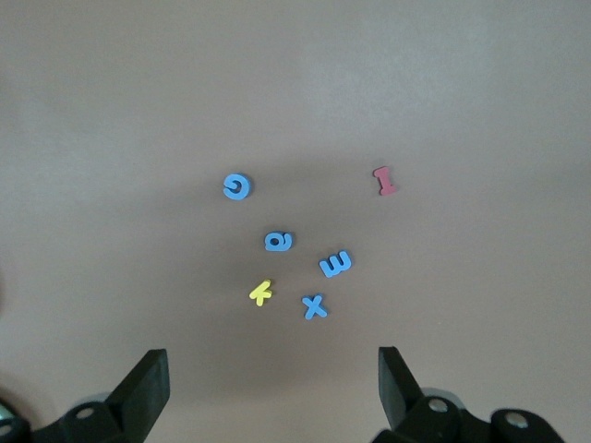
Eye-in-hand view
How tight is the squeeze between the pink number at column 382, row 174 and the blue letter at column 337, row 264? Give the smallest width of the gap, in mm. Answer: 82 mm.
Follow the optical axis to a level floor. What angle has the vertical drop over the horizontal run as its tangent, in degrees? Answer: 74°.
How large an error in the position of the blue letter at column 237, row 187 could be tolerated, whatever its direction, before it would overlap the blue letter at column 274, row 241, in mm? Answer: 53 mm.
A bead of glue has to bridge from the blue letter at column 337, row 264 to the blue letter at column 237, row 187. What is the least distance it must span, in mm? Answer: 122 mm.
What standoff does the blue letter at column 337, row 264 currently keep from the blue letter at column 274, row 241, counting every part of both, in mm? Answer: 42 mm.
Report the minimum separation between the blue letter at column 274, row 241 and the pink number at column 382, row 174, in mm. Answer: 119 mm.
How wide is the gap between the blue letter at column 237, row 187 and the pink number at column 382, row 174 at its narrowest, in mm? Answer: 148 mm.
